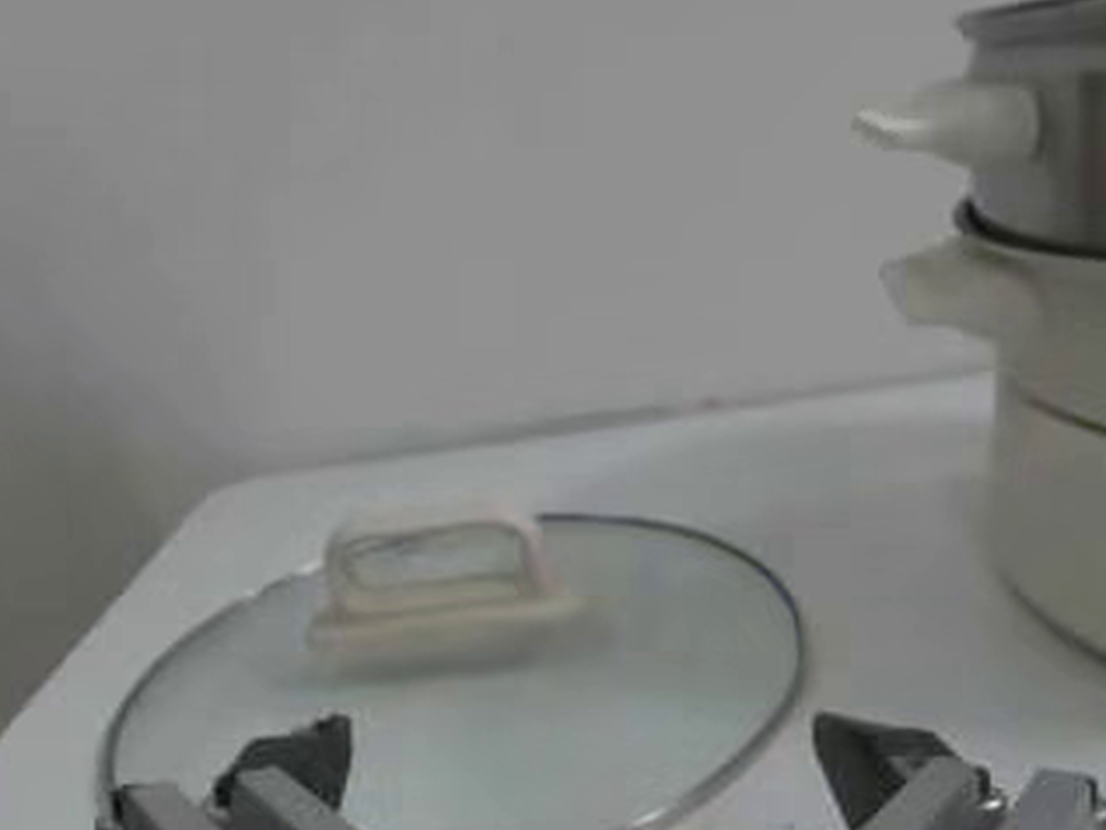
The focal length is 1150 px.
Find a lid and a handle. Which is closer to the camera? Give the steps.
Lid: pixel (558, 660), depth ≈ 47.2 cm
Handle: pixel (960, 120), depth ≈ 37.3 cm
Comparison: 37.3 < 47.2
Answer: handle
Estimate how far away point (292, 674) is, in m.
0.502
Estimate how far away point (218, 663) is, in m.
0.521
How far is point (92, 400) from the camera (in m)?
0.777
